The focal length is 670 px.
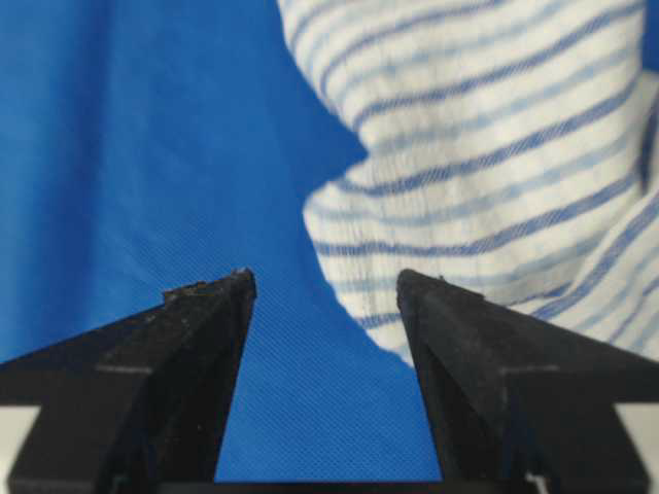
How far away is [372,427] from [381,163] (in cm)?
9.2

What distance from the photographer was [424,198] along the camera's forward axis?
238 mm

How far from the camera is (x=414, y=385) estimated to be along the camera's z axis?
0.743 feet

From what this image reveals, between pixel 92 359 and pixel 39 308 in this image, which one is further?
pixel 39 308

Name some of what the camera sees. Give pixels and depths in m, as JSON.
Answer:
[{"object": "towel", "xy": [494, 155], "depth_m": 0.244}]

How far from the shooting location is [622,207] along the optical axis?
0.240 metres

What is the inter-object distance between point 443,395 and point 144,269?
5.34 inches

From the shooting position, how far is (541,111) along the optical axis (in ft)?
0.808

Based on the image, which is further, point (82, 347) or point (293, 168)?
point (293, 168)

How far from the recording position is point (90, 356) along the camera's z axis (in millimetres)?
88

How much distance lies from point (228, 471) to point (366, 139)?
4.88 inches

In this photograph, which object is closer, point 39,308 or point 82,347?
point 82,347

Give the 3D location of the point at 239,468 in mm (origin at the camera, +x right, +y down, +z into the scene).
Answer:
(-28, 69, 218)

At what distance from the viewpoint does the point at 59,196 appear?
0.239 metres

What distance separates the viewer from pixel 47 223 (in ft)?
0.774

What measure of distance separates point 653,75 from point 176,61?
0.182m

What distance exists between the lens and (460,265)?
0.768ft

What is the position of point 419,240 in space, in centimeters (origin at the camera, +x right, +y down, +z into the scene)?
(3.3, -0.6, 23.4)
